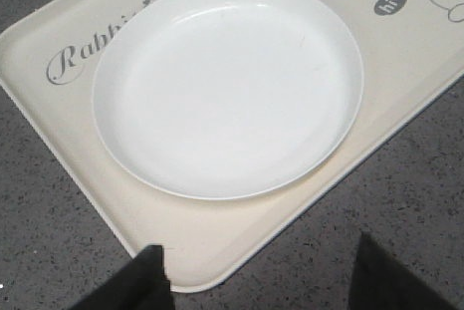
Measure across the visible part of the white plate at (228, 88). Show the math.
Actual span ≈ 18.3 cm
Edges: (93, 89), (361, 89)
Apparent span = 361 − 93 = 268 px
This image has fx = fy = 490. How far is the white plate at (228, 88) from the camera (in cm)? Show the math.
Distance from the camera = focal length × actual span / apparent span = 490 × 18.3 / 268 = 33.5 cm
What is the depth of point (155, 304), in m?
0.10
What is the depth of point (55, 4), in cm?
39.2
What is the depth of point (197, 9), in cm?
37.8
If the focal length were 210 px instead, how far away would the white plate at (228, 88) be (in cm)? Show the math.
Distance from the camera = focal length × actual span / apparent span = 210 × 18.3 / 268 = 14.3 cm
